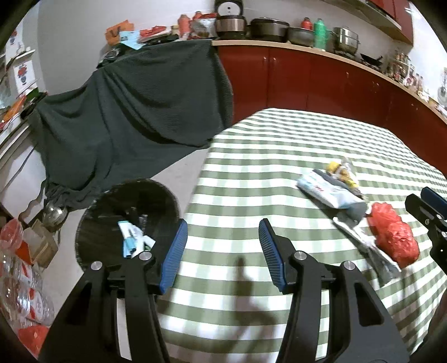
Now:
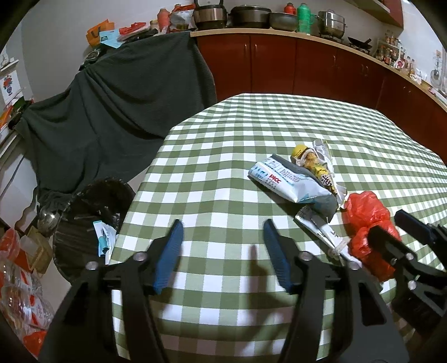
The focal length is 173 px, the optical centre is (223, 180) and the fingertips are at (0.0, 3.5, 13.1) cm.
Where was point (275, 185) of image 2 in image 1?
[319, 194]
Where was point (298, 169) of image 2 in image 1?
[335, 181]
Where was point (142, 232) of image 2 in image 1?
[206, 232]
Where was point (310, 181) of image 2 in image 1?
[346, 192]
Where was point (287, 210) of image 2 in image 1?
[327, 214]
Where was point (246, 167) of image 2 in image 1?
[293, 178]
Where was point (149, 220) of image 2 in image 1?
[212, 221]
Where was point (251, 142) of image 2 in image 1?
[292, 156]
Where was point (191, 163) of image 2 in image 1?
[243, 171]
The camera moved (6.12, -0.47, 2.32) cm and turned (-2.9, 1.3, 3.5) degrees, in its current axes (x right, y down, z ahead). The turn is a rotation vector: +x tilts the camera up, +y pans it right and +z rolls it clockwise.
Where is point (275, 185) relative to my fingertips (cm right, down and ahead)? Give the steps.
In image 1: (319, 194)
Lens distortion: too large to triangulate
Depth by eye ~ 16.2 cm
Right of the camera = (x - centre x) * depth / focal length = (275 - 223) * 16.2 / 173 = 4.9 cm
Down from the camera = (y - centre y) * depth / focal length = (185 - 180) * 16.2 / 173 = 0.5 cm
From the fingertips = (right, down, depth) - fingertips = (4.9, 0.5, 16.2) - (0.0, 3.5, 13.1) = (4.9, -3.0, 3.1) cm
Between the fingers? no
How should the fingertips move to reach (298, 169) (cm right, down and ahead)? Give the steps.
In image 1: (335, 181)
Lens distortion: too large to triangulate
Depth by eye ~ 16.6 cm
Right of the camera ~ 7.7 cm
Down from the camera ~ -1.2 cm
From the fingertips = (right, down, depth) - fingertips = (7.7, -1.2, 16.6) - (0.0, 3.5, 13.1) = (7.7, -4.7, 3.5) cm
Between the fingers? no
